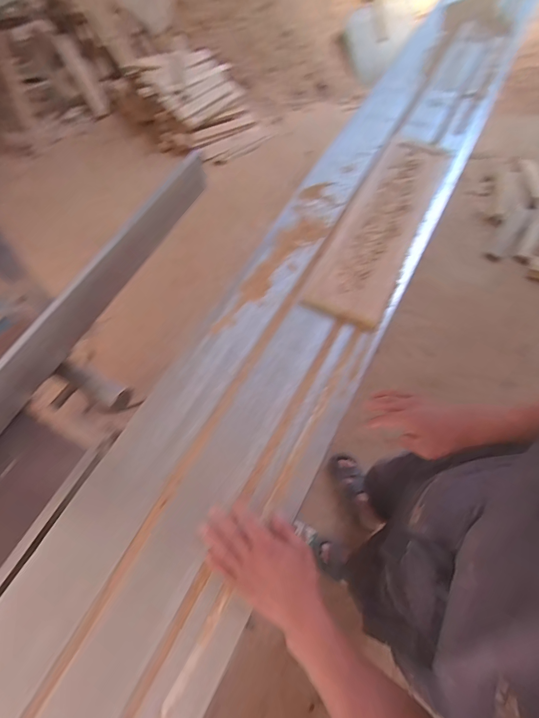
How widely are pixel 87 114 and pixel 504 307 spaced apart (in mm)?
2451

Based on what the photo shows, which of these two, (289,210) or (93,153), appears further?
(93,153)

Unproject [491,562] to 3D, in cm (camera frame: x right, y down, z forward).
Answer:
(18.3, 16.8, 30.8)

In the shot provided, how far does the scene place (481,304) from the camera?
5.365 feet

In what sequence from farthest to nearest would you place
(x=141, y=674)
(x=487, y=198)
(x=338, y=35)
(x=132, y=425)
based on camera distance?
(x=338, y=35), (x=487, y=198), (x=132, y=425), (x=141, y=674)

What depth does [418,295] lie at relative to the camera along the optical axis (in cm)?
168.4

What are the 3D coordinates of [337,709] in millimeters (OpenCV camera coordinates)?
(69, 358, 381)

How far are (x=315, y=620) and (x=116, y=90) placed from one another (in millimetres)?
2601

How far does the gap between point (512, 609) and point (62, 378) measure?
71.7cm

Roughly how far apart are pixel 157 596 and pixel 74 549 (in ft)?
0.431

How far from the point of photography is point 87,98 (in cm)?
212.3

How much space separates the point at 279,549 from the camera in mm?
491

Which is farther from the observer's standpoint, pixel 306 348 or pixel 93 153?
pixel 93 153

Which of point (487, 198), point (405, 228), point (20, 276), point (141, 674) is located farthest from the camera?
point (487, 198)

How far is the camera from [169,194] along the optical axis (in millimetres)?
714

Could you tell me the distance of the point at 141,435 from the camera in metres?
0.608

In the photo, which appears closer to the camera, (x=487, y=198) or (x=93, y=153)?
(x=487, y=198)

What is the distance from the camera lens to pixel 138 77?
1.954 m

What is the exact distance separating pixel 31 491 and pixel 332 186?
2.765 feet

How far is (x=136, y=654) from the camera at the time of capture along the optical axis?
0.480 meters

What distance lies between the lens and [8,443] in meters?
0.623

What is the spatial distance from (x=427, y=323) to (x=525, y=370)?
0.417 m

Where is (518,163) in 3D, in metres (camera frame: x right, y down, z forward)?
(1.125, -0.886, 1.688)
